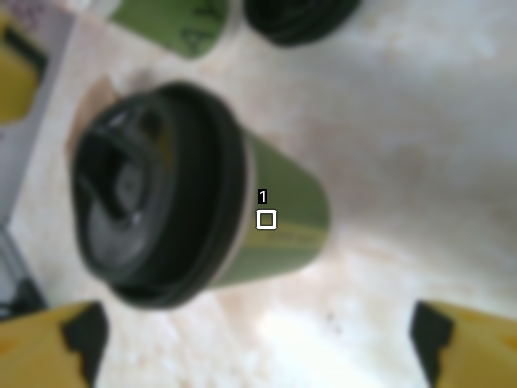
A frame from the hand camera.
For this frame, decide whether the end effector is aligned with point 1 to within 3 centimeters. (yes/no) Yes
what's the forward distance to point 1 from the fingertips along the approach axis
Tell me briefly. Estimated 3.5 centimeters.
